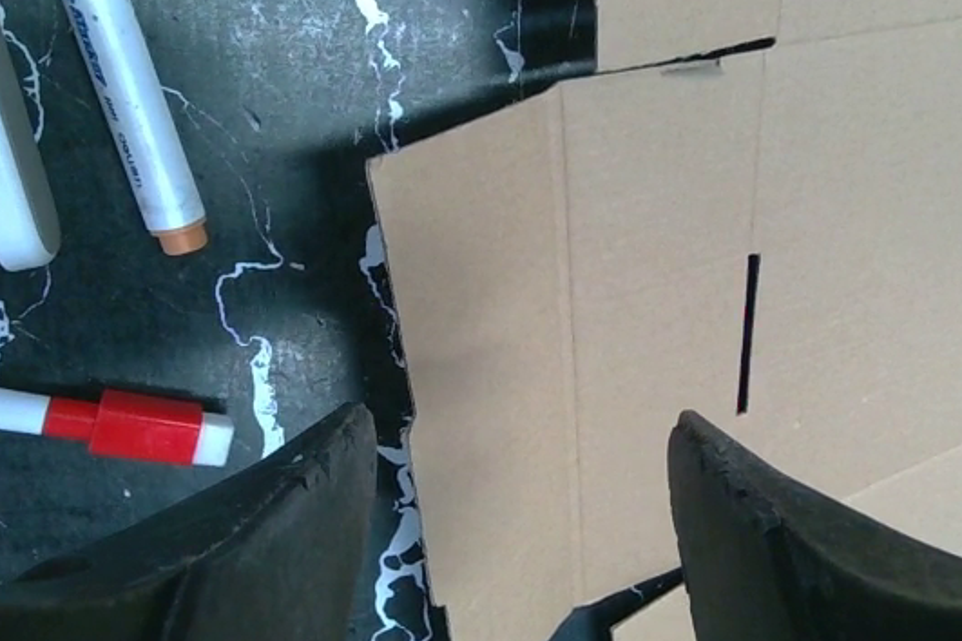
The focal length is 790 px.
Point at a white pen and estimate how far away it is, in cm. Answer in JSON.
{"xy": [111, 64], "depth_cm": 16.4}
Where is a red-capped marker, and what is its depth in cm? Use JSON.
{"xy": [131, 426], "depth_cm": 18.5}
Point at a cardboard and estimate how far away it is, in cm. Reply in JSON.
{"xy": [959, 154], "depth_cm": 27.7}
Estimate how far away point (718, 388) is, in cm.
26.7
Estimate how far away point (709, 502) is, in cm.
11.3
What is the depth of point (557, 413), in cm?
23.5
